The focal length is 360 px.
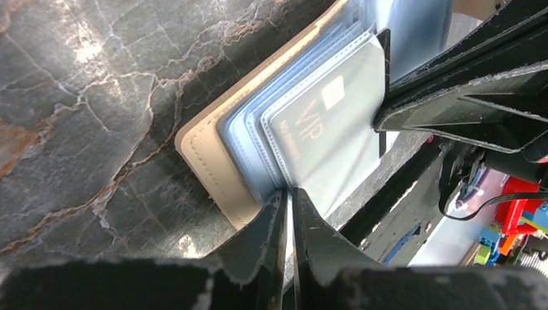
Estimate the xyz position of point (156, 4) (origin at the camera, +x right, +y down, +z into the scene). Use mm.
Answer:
(-29, -38, 91)

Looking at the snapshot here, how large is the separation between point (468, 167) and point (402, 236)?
4.74 inches

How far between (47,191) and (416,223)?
0.992ft

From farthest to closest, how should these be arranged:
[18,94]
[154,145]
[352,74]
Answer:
[352,74] > [154,145] > [18,94]

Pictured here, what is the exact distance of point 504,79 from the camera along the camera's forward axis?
141 millimetres

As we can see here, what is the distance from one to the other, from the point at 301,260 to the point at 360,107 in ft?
0.272

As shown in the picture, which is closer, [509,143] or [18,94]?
[18,94]

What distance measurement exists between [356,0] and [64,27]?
3.53 inches

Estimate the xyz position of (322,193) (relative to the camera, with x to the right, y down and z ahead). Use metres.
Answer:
(0.021, 0.017, 0.155)

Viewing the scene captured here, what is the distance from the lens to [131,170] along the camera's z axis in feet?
0.336

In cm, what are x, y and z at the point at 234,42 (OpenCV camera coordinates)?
(-1.2, -3.5, 11.1)

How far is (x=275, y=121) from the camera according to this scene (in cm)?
11.3

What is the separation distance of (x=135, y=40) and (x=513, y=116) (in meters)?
0.169

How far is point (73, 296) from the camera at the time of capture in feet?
0.107

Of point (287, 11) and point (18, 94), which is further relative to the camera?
point (287, 11)

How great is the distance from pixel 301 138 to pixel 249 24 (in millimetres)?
42

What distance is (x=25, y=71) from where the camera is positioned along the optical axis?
0.253 feet

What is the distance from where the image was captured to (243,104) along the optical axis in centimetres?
10.8

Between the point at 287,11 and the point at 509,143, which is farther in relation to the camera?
the point at 509,143

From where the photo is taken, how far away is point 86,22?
0.081 m

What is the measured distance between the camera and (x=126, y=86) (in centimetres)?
9.3

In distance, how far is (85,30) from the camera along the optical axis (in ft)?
0.268

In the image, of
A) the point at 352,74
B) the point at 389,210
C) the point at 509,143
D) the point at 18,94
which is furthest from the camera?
the point at 389,210
